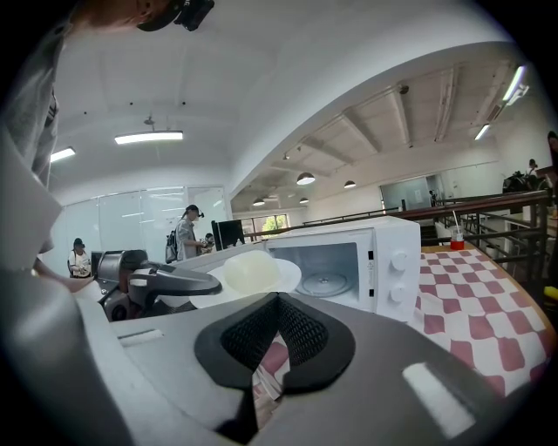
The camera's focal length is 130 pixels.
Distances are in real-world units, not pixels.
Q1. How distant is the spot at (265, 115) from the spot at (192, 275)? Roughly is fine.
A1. Roughly 2.5 m in a straight line.

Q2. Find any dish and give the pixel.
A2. (248, 273)

